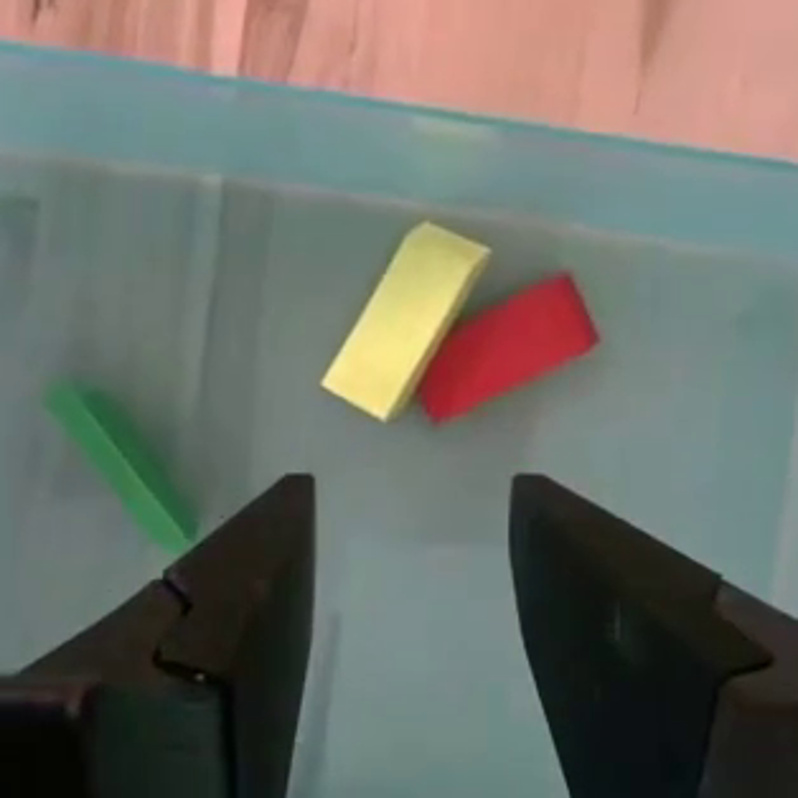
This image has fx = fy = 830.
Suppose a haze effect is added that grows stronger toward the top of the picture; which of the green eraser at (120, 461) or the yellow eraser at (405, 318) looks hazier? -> the yellow eraser
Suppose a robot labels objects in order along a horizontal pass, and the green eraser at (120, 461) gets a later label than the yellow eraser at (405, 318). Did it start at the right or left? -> right
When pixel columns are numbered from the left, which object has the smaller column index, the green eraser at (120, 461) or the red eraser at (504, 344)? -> the green eraser
